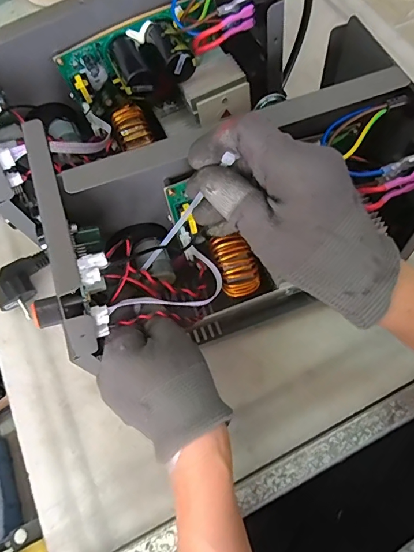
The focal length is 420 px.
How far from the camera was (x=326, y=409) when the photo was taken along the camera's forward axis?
14.66 inches

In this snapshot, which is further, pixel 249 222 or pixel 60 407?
pixel 60 407

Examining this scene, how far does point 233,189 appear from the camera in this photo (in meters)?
0.236

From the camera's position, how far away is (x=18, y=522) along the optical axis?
39.0 centimetres

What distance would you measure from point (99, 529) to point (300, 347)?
8.67 inches

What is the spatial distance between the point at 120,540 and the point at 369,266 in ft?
0.931

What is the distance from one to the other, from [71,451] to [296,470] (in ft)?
0.619

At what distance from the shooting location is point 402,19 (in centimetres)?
66.8

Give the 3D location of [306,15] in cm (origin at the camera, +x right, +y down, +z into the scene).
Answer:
(10.2, -26.7, 41.7)

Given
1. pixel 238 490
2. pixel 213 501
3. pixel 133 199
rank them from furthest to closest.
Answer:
pixel 238 490 → pixel 133 199 → pixel 213 501

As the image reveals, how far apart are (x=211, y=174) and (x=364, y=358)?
0.232 metres

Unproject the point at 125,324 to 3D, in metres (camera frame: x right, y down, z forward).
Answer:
(-0.056, 0.033, 0.293)

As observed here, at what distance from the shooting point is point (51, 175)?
26.0 centimetres

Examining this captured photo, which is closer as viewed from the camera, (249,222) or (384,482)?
(249,222)

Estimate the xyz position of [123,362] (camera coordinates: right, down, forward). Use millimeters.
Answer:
(-54, 56, 278)

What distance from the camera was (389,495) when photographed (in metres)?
0.432

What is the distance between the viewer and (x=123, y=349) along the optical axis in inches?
10.96

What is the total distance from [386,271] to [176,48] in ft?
0.812

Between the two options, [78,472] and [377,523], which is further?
[377,523]

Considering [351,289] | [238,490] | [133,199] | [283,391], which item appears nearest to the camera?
[351,289]

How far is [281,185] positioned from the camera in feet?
0.714

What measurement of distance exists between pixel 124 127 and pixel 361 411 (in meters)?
0.333

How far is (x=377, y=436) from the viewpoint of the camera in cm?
34.9
